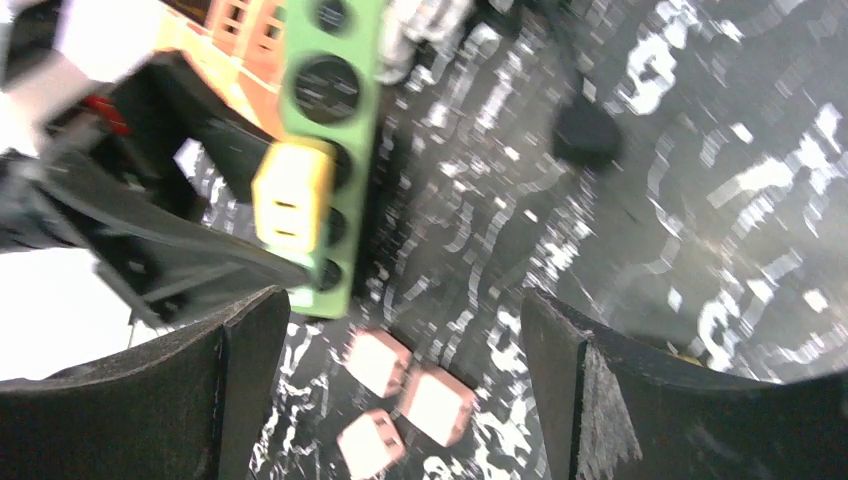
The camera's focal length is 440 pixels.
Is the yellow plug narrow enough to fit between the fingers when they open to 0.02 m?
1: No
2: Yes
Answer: 1
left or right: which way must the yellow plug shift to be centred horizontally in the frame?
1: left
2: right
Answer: 2
